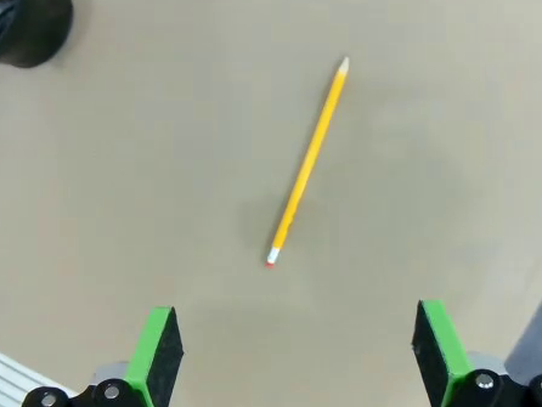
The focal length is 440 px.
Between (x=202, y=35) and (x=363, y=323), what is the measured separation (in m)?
0.285

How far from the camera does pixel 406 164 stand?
1.172 ft

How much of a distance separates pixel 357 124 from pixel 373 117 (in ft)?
0.048

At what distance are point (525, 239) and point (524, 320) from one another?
0.092m

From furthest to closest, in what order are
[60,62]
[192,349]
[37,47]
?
[192,349] > [60,62] > [37,47]

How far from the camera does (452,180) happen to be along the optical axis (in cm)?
36.3

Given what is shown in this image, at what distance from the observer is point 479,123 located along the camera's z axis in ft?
1.157

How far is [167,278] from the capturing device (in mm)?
369

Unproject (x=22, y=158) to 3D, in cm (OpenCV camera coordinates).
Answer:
(-21.5, -3.7, 33.9)

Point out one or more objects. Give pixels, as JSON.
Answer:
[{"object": "black mesh pen holder", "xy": [20, 4]}]

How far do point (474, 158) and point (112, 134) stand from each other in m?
0.309

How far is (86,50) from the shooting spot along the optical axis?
324mm

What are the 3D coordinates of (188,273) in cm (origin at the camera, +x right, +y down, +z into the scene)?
(-7.0, 6.0, 36.9)

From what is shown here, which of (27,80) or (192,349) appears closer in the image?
(27,80)

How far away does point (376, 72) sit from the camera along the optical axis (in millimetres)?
339

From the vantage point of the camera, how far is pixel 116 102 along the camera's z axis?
1.098 ft

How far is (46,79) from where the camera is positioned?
0.327m

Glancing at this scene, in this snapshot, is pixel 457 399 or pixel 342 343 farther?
pixel 342 343
